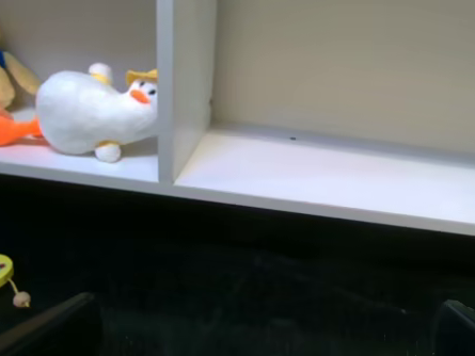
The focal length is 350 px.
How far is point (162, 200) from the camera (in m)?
0.449
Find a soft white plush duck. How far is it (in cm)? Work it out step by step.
Position in the image: (93, 118)
Opposite edges: (65, 153), (74, 71)
Span in the image = √((74 − 65)² + (153 − 71)²) = 82 px
Real span ≈ 7.4 cm
Depth = focal length × real span / span in the image = 350 × 7.4 / 82 = 31.6 cm
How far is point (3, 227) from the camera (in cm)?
36.4
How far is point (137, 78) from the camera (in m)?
0.326
